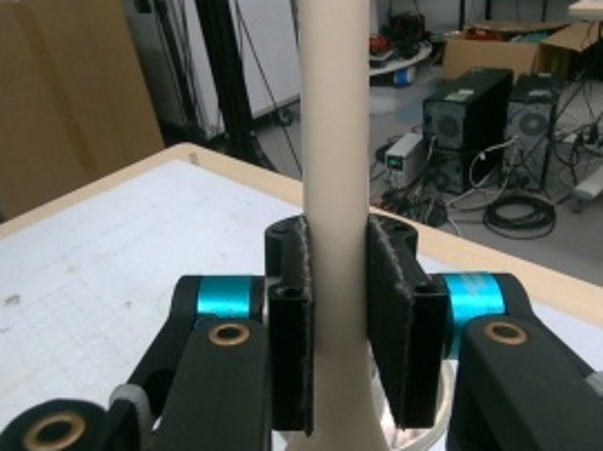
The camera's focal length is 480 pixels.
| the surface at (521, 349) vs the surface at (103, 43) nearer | surface at (521, 349) |
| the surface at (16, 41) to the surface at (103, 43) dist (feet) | 1.0 |
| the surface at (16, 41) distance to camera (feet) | 5.8 |
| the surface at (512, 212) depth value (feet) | 5.4 |
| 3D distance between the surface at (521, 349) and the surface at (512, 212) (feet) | 5.6 |
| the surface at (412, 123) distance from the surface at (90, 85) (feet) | 4.9 |
